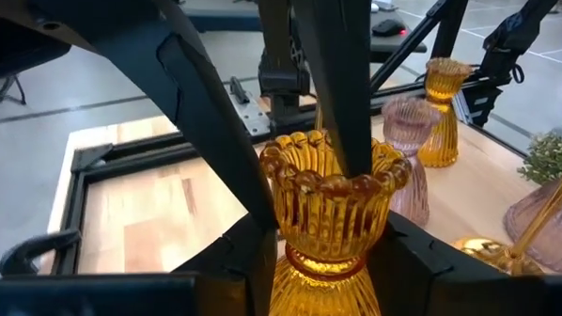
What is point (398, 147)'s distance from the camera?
209 millimetres

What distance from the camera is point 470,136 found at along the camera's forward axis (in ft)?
1.889

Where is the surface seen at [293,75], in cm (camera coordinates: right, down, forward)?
(2.1, -13.5, 50.0)

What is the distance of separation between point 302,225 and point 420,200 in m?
0.184

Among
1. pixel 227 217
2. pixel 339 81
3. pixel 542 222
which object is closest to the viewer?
pixel 339 81

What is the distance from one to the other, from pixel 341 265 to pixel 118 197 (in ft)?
1.744

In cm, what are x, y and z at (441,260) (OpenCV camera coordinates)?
(3.4, 2.2, 6.2)

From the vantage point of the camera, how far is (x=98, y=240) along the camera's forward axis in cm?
45.3

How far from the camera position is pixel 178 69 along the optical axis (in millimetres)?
74

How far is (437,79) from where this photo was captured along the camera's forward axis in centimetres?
26.2

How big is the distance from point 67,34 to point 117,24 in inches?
1.01

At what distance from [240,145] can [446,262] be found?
5.5 centimetres

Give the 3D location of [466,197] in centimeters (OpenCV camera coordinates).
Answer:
(17.0, 3.6, 27.0)

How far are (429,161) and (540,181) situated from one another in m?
0.144

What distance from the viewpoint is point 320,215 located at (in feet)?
0.254

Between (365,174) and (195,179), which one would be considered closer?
(365,174)

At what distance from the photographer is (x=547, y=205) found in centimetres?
16.0

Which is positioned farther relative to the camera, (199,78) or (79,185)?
(79,185)

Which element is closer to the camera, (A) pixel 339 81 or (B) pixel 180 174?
(A) pixel 339 81

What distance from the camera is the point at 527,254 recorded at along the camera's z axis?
215 millimetres

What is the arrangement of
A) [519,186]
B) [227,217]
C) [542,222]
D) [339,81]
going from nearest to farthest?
[339,81]
[542,222]
[519,186]
[227,217]

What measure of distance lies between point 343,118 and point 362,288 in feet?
0.172

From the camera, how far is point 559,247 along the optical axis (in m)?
0.207
